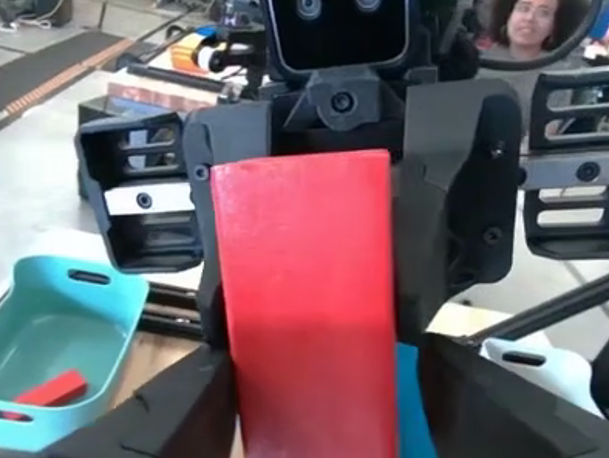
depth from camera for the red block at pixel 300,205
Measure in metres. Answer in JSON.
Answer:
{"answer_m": 0.083}
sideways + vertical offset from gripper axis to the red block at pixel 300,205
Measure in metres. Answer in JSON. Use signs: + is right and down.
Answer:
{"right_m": -0.009, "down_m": -0.037}
